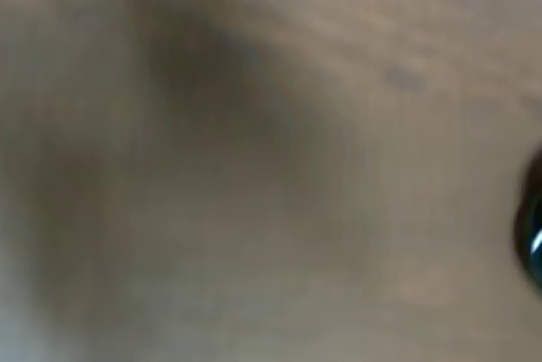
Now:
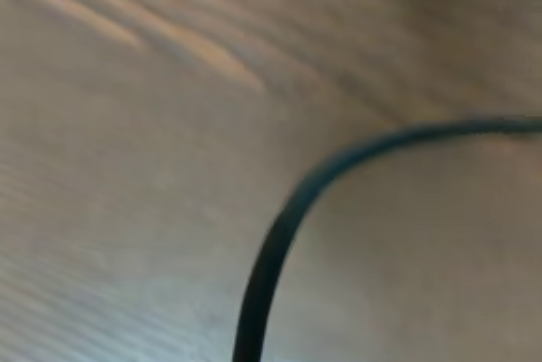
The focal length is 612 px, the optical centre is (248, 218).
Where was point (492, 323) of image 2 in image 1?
[320, 201]
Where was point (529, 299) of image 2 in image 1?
[346, 173]
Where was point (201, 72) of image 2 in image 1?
out of view
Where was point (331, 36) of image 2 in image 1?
out of view
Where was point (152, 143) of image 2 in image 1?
out of view
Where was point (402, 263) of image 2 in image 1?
[228, 160]
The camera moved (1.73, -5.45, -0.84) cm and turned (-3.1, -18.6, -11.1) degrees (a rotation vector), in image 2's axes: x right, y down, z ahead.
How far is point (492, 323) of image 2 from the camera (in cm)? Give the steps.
In image 1: (320, 201)
Lens distortion: small
Without the rotation = (320, 201) rotated by (3.1, 18.6, 11.1) degrees = (542, 201)
Disparity in y = 201 - 323 = -122 px
Pixels from centre = 201 - 218 = -17 px
Depth = (focal length · move down - pixels from centre · move ahead) / disparity = (612 · (-5.45) - (-17) · (-0.84)) / (-122) = (-3335.4 - 14.28) / (-122) = -3349.68 / (-122) = 27.5 cm
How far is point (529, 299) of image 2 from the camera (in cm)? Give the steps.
In image 1: (346, 173)
Lens distortion: small
Without the rotation = (346, 173) rotated by (3.1, 18.6, 11.1) degrees = (581, 175)
Disparity in y = 175 - 299 = -124 px
Pixels from centre = 175 - 218 = -43 px
Depth = (focal length · move down - pixels from centre · move ahead) / disparity = (612 · (-5.45) - (-43) · (-0.84)) / (-124) = (-3335.4 - 36.12) / (-124) = -3371.52 / (-124) = 27.2 cm
